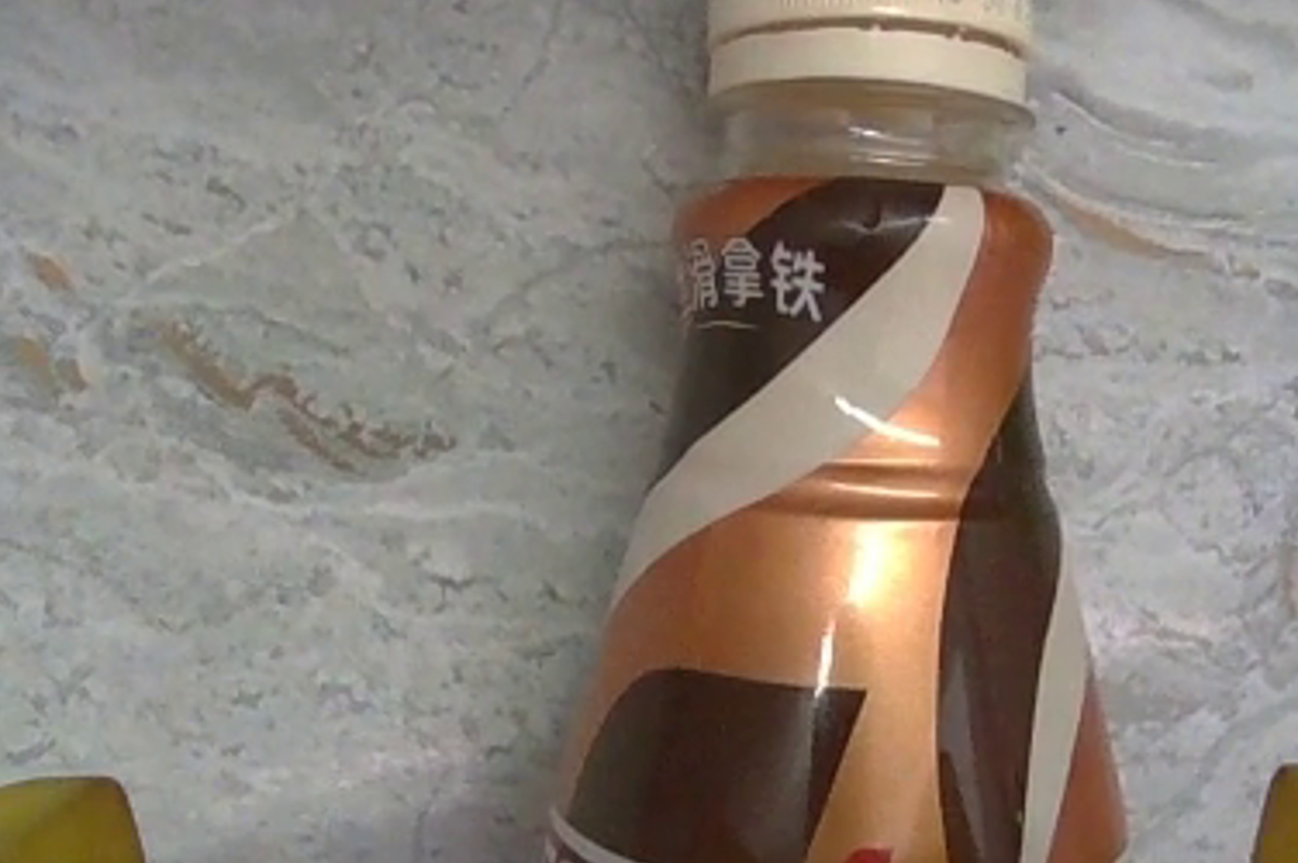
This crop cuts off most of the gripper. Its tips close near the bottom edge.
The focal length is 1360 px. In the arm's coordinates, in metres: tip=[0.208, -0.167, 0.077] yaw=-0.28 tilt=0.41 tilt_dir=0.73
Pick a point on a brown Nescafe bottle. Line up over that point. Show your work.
Brown Nescafe bottle: pixel (847, 654)
Where the gripper would land: (615, 695)
Error right in the picture ≈ 0.018 m
Error up in the picture ≈ 0.006 m
Picture right, in the arm's axes = (cos(yaw), sin(yaw)) = (cos(-0.28), sin(-0.28)) = (0.961, -0.276)
Picture up, in the arm's axes = (-sin(yaw), cos(yaw)) = (0.276, 0.961)
Move = error right × picture right + error up × picture up = 0.018 × (0.961, -0.276) + 0.006 × (0.276, 0.961) = (0.019, 0.001) m
Goal = tip + move = (0.208, -0.167) + (0.019, 0.001) = (0.227, -0.166) m
Distance to move = √(0.019² + 0.001²) = 0.019 m
Lined up before moving (within 0.02 m)? 0.019 < 0.02, so yes
